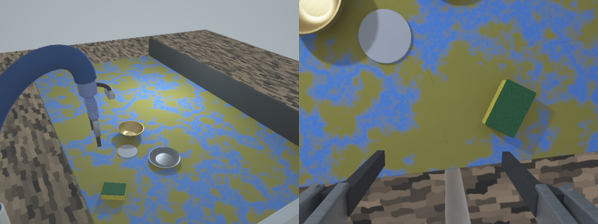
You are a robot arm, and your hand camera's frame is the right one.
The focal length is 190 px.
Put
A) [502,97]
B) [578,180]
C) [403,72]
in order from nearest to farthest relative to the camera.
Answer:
[502,97], [403,72], [578,180]

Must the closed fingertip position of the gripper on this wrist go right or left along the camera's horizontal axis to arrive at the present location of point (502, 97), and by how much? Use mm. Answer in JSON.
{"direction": "right", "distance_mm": 99}

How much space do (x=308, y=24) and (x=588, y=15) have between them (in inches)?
20.13

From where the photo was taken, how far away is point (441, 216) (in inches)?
49.25

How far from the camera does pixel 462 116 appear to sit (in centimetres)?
37.8

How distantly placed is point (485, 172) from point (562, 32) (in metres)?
1.012

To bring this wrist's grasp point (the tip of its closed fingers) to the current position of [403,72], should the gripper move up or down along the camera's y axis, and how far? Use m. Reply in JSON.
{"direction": "up", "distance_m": 0.117}

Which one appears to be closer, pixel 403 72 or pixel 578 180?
pixel 403 72

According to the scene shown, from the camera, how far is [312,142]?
14.85 inches

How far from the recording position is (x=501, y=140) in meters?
0.385

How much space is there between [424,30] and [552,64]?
25.1 cm

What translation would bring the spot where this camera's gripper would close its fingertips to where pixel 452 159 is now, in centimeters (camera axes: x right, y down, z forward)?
(1.2, 5.2, 21.1)

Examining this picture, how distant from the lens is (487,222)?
4.141ft

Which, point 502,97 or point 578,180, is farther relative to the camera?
point 578,180

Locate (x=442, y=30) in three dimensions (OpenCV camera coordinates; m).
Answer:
(-0.012, -0.151, 0.361)

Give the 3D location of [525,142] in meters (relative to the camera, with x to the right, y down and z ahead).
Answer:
(0.152, 0.061, 0.386)

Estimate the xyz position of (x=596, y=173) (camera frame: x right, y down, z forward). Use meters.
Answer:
(0.947, 0.396, 1.243)

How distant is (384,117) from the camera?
1.230ft

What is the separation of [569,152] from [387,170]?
367mm

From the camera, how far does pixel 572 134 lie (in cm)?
38.6

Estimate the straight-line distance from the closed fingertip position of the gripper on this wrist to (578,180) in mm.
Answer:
1417

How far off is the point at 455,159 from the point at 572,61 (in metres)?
0.294

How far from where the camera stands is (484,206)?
1250 millimetres

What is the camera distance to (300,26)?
1.108 feet

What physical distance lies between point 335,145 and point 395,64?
197mm

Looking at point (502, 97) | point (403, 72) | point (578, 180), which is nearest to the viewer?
point (502, 97)

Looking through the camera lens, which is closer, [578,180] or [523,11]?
[523,11]
